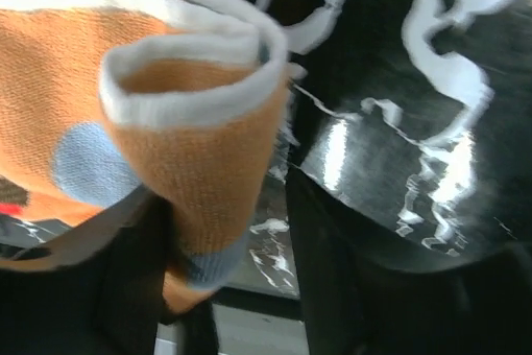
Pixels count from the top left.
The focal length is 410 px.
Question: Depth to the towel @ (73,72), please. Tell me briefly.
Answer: Somewhere near 11.7 centimeters.

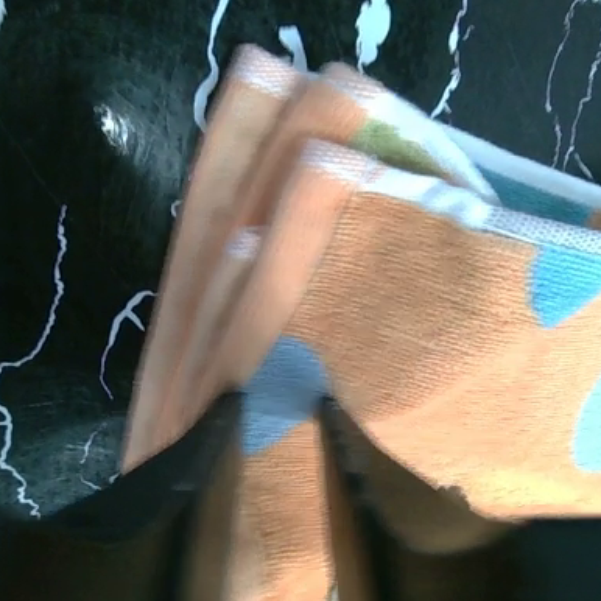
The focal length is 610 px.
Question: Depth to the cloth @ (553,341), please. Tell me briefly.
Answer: Somewhere near 16.7 centimeters.

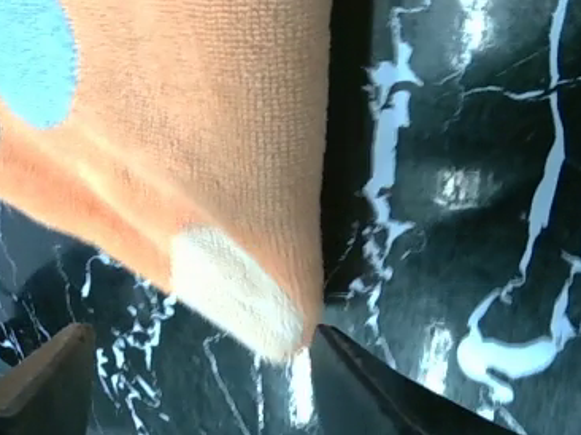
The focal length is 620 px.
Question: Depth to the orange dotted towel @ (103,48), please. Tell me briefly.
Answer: Somewhere near 15.8 centimeters.

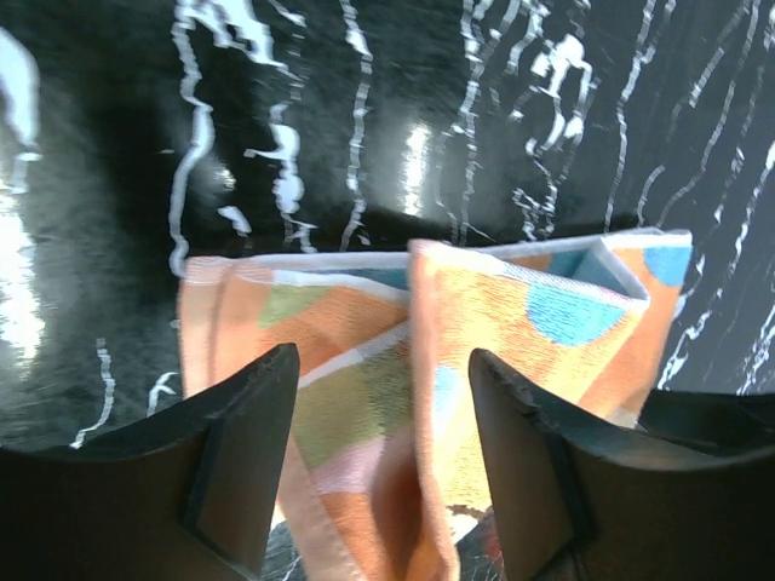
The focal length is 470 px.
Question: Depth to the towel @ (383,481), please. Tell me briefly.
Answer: Somewhere near 16.6 centimeters.

